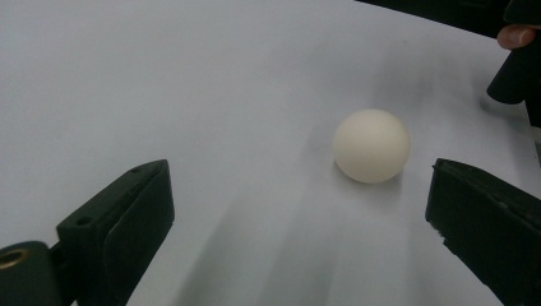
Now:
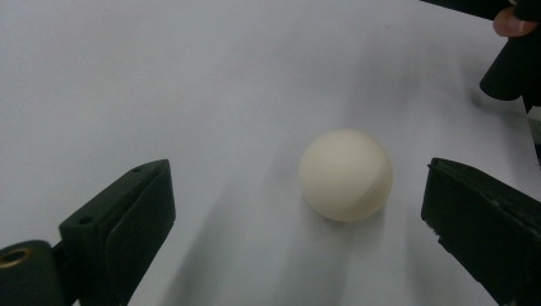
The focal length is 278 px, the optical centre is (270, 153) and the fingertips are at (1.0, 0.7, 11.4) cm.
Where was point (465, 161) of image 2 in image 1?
[470, 161]
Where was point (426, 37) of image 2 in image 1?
[439, 52]
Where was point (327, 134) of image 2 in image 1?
[357, 112]
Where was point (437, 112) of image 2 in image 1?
[448, 113]
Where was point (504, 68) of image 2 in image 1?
[507, 74]
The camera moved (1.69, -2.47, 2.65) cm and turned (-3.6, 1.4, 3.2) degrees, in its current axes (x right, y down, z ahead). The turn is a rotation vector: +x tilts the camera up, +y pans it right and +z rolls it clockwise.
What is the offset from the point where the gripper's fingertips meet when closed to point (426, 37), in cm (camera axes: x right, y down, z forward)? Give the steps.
Match in image 1: (439, 52)
Lens distortion: small
Without the rotation = (439, 52) rotated by (3.6, -1.4, -3.2) degrees = (428, 24)
Shift in y = 24 − 37 = -13 px
Pixels from centre = 24 − 153 = -129 px
Depth = (focal length × move down − pixels from centre × move ahead) ÷ shift = (278 × (-2.47) − (-129) × 2.65) ÷ (-13) = (-686.66 − (-341.85)) ÷ (-13) = -344.81 ÷ (-13) = 26.5 cm
Right of the camera ≈ 15.1 cm
Down from the camera ≈ -11.2 cm
From the fingertips = (right, down, depth) − fingertips = (15.1, -11.2, 26.5) − (1.0, 0.7, 11.4) = (14.1, -11.9, 15.1) cm
Between the fingers? no
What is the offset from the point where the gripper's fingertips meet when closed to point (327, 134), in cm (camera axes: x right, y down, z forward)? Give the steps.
Match in image 1: (357, 112)
Lens distortion: small
Without the rotation = (357, 112) rotated by (3.6, -1.4, -3.2) degrees = (348, 90)
Shift in y = 90 − 134 = -44 px
Pixels from centre = 90 − 153 = -63 px
Depth = (focal length × move down − pixels from centre × move ahead) ÷ shift = (278 × (-2.47) − (-63) × 2.65) ÷ (-44) = (-686.66 − (-166.95)) ÷ (-44) = -519.71 ÷ (-44) = 11.8 cm
Right of the camera = (x − centre x) × depth ÷ focal length = (327 − 270) × 11.8 ÷ 278 = 2.4 cm
Down from the camera = (y − centre y) × depth ÷ focal length = (134 − 153) × 11.8 ÷ 278 = -0.8 cm
From the fingertips = (right, down, depth) − fingertips = (2.4, -0.8, 11.8) − (1.0, 0.7, 11.4) = (1.4, -1.5, 0.4) cm
Between the fingers? maybe
